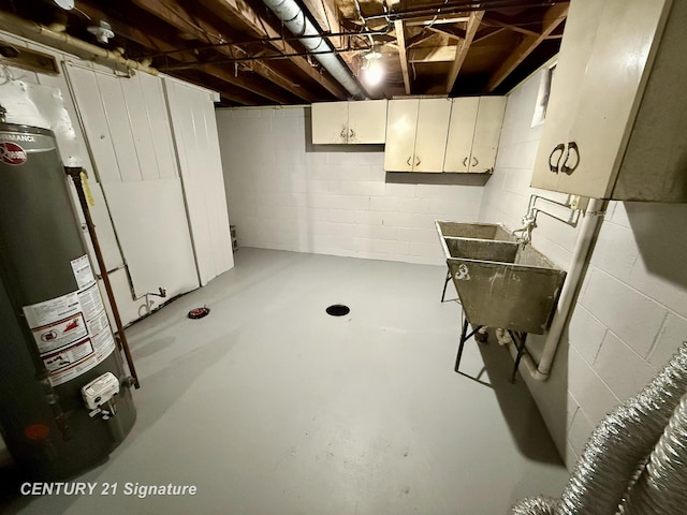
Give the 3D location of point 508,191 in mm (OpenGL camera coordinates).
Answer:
(1630, 653, -2615)

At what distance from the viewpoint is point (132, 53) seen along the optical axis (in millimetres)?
2193

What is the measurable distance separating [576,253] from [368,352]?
1493mm

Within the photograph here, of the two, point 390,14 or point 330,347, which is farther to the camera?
point 330,347

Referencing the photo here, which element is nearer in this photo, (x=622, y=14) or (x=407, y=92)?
(x=622, y=14)

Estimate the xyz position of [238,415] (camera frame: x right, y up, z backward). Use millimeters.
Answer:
(-634, -959, -1602)

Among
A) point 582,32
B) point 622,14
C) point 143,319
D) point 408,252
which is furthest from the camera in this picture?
point 408,252

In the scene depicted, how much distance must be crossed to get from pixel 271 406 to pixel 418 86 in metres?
3.96

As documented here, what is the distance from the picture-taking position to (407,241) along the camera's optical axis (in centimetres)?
394

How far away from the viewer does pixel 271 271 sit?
3.68 meters

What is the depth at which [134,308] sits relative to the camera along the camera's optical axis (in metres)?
2.45

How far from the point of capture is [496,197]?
295 centimetres

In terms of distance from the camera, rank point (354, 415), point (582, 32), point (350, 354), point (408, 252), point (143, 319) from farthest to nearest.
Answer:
point (408, 252)
point (143, 319)
point (350, 354)
point (354, 415)
point (582, 32)

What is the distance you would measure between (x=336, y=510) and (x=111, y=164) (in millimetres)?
2808

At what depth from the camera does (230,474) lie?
1.29m

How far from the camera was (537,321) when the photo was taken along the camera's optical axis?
158 centimetres

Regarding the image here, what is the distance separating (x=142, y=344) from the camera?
86.6 inches

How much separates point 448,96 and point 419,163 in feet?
2.53

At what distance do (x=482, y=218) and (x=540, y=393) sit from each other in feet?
7.60

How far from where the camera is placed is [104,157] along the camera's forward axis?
6.86 feet

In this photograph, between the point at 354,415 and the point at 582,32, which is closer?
the point at 582,32

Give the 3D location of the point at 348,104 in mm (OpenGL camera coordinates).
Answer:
(61, 1926, -3328)

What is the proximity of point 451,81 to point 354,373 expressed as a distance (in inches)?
113
